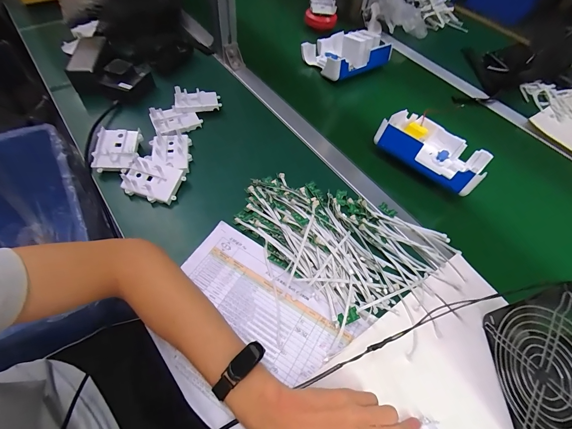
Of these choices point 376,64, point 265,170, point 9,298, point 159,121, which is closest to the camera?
point 9,298

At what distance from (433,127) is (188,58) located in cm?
56.5

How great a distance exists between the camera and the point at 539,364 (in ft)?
0.971

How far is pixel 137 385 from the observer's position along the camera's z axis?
0.468 m

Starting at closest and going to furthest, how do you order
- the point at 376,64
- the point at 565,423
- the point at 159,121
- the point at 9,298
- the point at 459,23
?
the point at 9,298, the point at 565,423, the point at 159,121, the point at 376,64, the point at 459,23

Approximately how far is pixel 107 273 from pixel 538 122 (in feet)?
2.775

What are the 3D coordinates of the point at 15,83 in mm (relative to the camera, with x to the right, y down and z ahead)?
(-970, -471, 1031)

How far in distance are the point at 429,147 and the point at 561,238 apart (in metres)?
0.654

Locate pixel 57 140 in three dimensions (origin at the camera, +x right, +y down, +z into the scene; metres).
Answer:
(-0.548, -0.177, 0.691)

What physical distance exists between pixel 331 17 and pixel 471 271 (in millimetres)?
679

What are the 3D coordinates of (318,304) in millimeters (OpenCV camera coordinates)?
(44, 120, 386)

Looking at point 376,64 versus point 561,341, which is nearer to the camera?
point 561,341

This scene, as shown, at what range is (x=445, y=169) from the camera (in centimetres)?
51.9

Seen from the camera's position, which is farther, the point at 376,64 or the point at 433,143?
the point at 376,64

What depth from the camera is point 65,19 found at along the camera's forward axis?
0.707 metres

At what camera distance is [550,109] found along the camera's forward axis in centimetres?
66.2

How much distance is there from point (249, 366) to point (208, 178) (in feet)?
1.261

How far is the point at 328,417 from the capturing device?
272 mm

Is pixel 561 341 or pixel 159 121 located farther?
pixel 159 121

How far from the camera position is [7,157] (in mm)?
732

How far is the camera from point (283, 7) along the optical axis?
896 mm

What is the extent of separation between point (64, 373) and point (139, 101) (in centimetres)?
47.4

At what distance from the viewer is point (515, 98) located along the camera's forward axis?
0.670 meters
